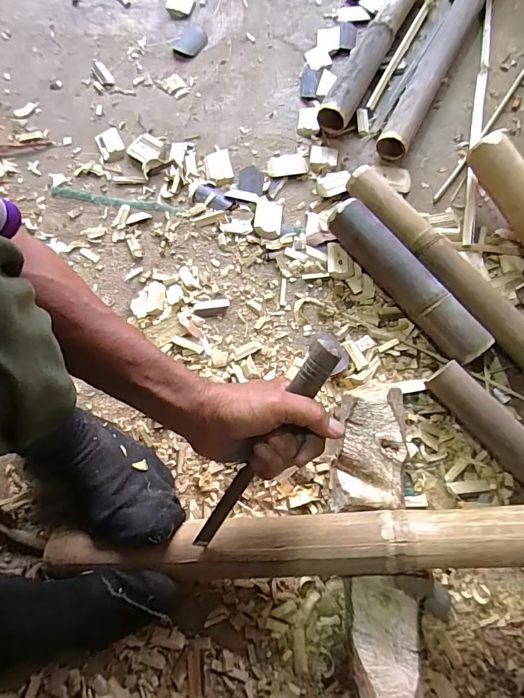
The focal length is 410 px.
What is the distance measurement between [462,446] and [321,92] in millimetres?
594

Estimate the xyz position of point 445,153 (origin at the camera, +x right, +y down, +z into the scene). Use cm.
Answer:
(30.0, -32.1, 63.6)

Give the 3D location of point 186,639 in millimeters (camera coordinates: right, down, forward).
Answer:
(-83, 317, 468)

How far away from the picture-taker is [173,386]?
0.34m

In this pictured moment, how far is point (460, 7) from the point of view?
2.146 ft

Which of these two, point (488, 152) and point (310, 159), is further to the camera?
point (310, 159)

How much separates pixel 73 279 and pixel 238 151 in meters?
0.43

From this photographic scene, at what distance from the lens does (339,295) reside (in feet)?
1.85

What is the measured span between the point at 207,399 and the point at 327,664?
0.34 metres

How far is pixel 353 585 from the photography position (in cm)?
43.7

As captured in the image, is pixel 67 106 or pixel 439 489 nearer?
pixel 439 489

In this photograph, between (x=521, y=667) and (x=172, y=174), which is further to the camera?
(x=172, y=174)

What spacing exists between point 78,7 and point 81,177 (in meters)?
0.38

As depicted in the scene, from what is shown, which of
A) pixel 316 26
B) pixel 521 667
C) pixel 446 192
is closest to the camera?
pixel 521 667

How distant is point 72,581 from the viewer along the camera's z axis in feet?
1.42

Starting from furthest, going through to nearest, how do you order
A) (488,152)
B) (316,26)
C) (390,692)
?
(316,26) > (488,152) > (390,692)

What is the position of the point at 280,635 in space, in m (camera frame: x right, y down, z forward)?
(0.021, 0.314, 0.467)

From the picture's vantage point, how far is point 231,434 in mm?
348

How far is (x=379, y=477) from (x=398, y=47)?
0.71 m

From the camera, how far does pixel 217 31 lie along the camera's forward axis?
70.3cm

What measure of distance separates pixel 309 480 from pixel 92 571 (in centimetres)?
25.3

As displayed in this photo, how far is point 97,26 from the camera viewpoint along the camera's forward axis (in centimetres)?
70.5

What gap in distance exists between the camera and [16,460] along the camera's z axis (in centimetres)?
50.9
